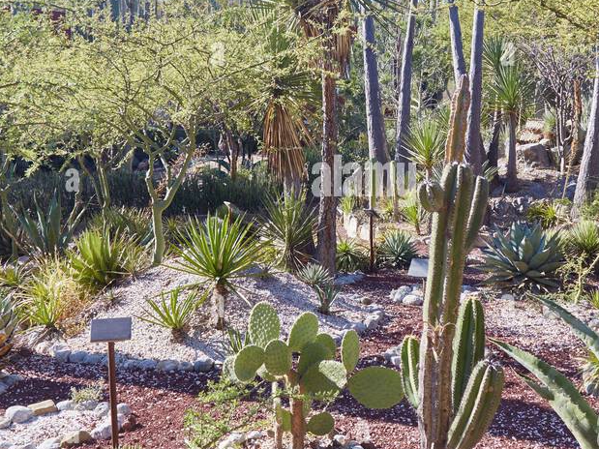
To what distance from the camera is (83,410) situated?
5.65m

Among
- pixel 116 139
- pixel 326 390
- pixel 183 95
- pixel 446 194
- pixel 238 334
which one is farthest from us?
pixel 116 139

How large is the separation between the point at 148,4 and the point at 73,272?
844 centimetres

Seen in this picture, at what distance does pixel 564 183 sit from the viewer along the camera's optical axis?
55.4 ft

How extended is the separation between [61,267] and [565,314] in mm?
6335

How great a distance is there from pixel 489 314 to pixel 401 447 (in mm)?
3422

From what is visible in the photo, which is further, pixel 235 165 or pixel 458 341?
pixel 235 165

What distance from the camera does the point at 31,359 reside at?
6.95 metres

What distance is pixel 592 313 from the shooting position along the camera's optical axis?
763 cm

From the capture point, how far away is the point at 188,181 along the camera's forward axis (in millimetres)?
15250

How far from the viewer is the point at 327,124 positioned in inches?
357

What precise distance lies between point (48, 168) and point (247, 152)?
6354mm

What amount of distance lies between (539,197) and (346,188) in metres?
4.95

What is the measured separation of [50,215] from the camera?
1003cm

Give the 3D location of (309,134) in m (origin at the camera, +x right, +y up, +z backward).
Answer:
(0.17, 1.47, -12.42)

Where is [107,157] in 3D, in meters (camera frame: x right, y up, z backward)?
(-4.29, 1.52, -17.64)

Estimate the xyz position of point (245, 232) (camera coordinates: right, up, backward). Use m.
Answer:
(-0.56, -0.09, -8.13)

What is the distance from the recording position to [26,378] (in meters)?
6.48

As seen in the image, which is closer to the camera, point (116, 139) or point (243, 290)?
point (243, 290)

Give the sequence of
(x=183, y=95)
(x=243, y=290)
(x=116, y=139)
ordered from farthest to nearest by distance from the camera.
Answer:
(x=116, y=139)
(x=183, y=95)
(x=243, y=290)

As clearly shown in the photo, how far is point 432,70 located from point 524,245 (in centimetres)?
2148

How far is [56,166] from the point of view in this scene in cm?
1872

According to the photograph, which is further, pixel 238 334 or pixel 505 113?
pixel 505 113
